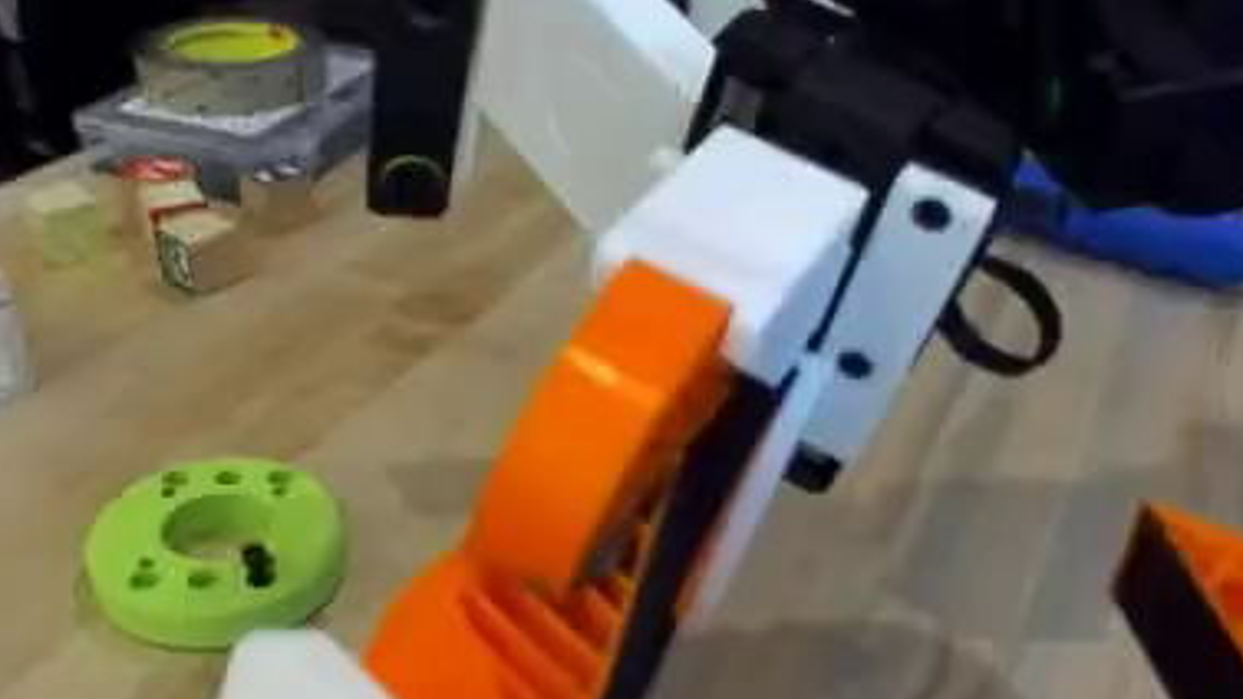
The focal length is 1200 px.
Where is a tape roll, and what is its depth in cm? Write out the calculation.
Location: (235, 67)
Opposite edges: (136, 65), (324, 65)
Size in the image = 324 - 136 = 188 px
Physical size ≈ 10.8 cm
Distance = focal length · physical size / size in the image = 1200 · 10.8 / 188 = 68.9 cm
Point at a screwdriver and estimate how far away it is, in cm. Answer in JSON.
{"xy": [1211, 252], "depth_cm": 63.2}
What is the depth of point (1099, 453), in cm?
51.8
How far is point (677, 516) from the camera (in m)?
0.21
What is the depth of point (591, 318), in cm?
19.2
